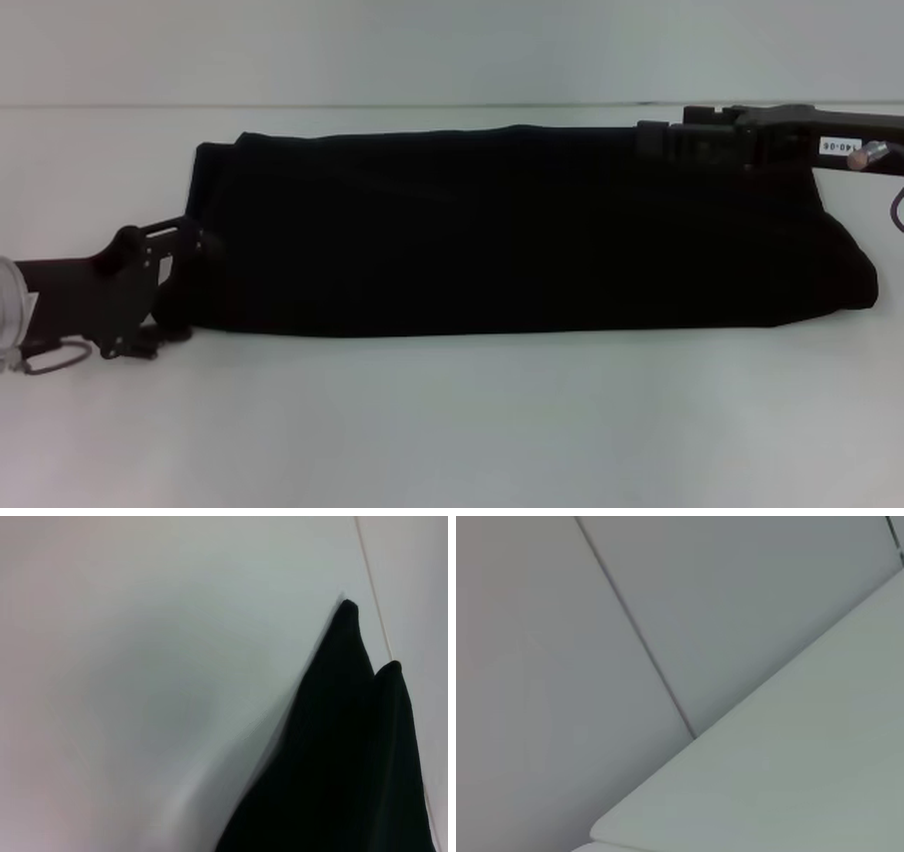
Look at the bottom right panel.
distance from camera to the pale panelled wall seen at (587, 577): 92 centimeters
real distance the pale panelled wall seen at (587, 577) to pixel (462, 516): 13 centimeters
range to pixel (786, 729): 86 centimeters
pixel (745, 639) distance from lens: 103 centimeters
